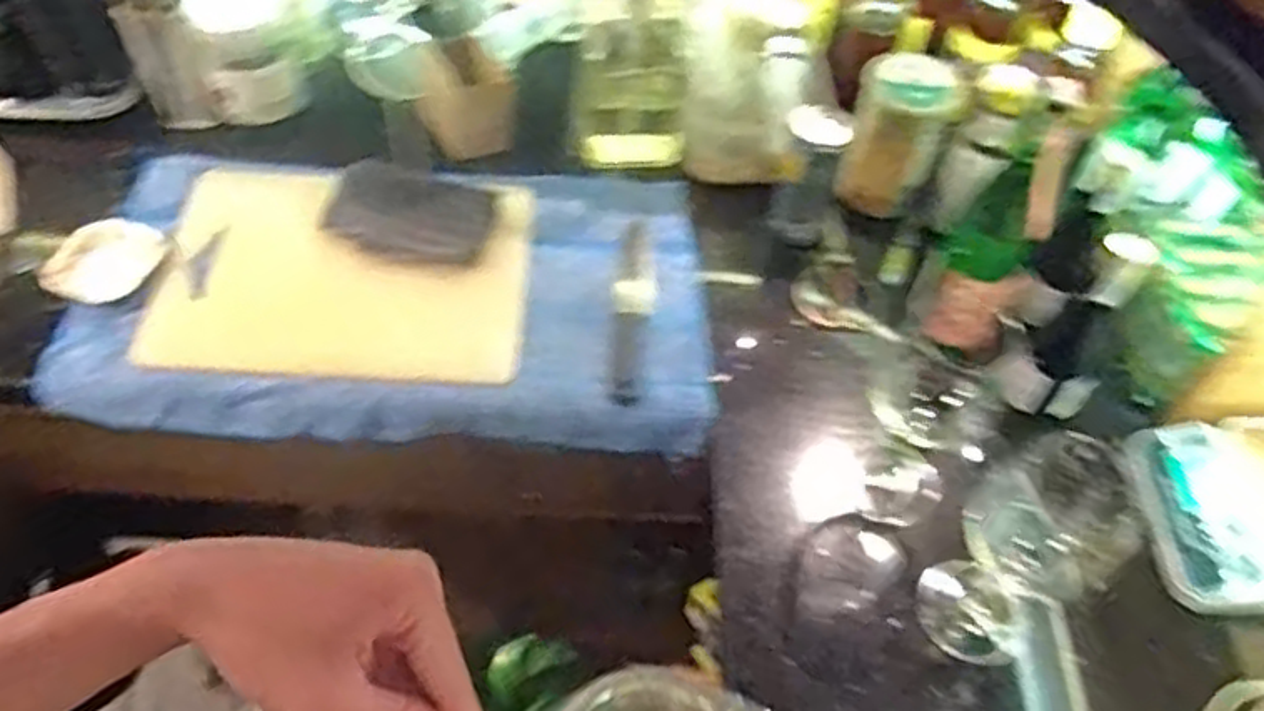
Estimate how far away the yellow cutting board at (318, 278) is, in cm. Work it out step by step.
Edge pixels: (163, 268), (528, 286)
Physical size across the view ≈ 35.8 cm
Size in the image = sqrt((528 - 163)^2 + (286 - 268)^2) = 365 px
Focal length ≈ 970 px
Depth = focal length * physical size / size in the image = 970 * 35.8 / 365 = 95.1 cm
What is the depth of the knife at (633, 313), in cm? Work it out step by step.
Edge pixels: (636, 221), (631, 405)
Physical size across the view ≈ 18.2 cm
Size in the image = sqrt((636 - 631)^2 + (405 - 221)^2) = 184 px
Depth = focal length * physical size / size in the image = 970 * 18.2 / 184 = 95.9 cm
